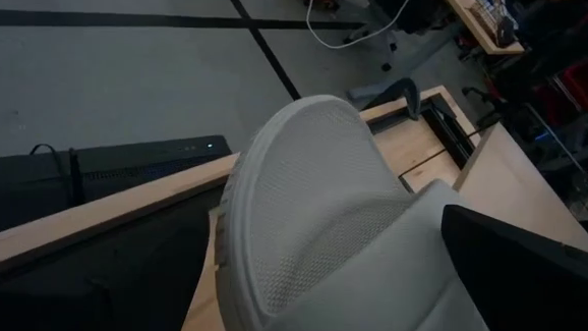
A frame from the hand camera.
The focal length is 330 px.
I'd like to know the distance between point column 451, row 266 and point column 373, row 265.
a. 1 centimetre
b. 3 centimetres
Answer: b
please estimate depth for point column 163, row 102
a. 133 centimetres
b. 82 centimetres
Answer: a
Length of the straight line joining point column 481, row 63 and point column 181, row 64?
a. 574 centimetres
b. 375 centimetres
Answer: b
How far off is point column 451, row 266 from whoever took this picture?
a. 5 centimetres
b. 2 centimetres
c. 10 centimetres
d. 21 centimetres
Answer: c
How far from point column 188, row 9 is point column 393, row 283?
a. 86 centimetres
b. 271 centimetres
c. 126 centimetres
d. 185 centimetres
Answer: d
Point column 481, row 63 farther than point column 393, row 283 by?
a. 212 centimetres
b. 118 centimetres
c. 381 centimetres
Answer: c
